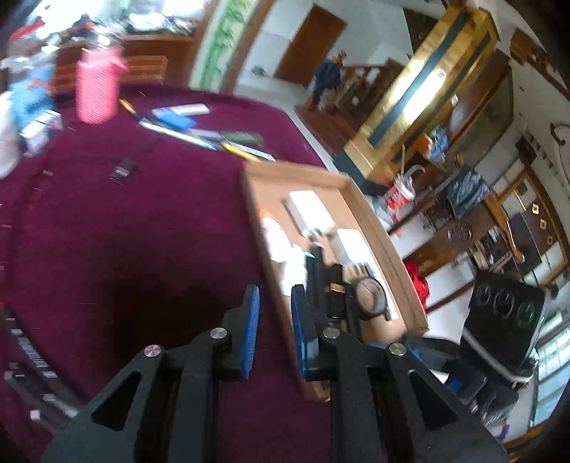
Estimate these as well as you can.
The spot at pixel x=259, y=133 and the spot at pixel x=229, y=322: which one is nearer to the camera?
spot at pixel x=229, y=322

From the camera's point of view, which is nearer: the spot at pixel x=406, y=156 or the spot at pixel x=176, y=115?
spot at pixel x=176, y=115

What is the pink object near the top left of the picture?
It is a pink container that looks like a jar or bottle.

I'm trying to figure out if the maroon tablecloth @ x=142, y=232 or the shallow cardboard tray @ x=363, y=213 is closer to the camera. Which?
maroon tablecloth

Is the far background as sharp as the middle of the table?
No, it looks blurrier.

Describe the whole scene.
A black two-fingered gripper reaches over a table covered in dark purple-red cloth, with an open cardboard box of assorted items beside it. Pens and other small objects lie around the table. Behind it is a room with wooden furniture and a person in the distance.

